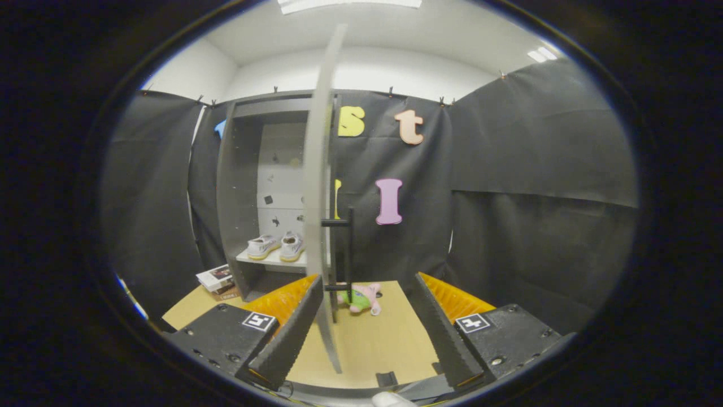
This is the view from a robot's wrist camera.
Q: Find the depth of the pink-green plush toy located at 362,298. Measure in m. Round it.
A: 0.71 m
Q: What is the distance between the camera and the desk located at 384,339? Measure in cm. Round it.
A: 52 cm
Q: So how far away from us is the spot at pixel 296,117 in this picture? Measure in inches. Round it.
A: 23 in
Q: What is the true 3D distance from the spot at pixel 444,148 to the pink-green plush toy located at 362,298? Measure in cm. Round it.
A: 114 cm
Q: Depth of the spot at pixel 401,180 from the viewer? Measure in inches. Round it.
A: 44 in
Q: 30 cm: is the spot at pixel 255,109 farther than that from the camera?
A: Yes
